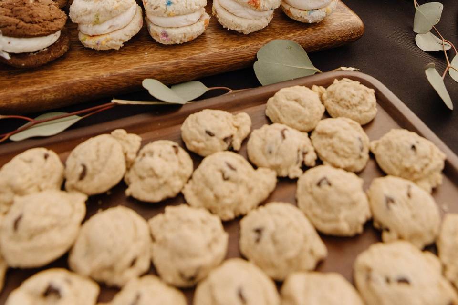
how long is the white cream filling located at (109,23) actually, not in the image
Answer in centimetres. 4.6 cm
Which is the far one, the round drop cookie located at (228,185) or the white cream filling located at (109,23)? the white cream filling
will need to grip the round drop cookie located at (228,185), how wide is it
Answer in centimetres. 5.7 cm
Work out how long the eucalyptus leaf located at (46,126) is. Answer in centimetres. 5.0 cm
